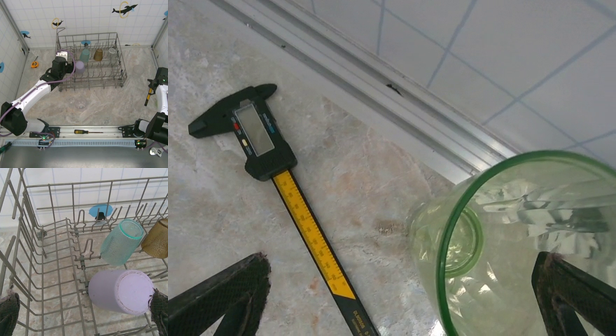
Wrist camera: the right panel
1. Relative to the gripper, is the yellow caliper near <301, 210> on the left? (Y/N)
Y.
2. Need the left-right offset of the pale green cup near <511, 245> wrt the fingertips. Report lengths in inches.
Right: 3.7 in.
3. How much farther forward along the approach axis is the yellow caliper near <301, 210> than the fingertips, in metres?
0.101 m.
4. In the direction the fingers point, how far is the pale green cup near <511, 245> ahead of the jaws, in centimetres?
10.9 cm.
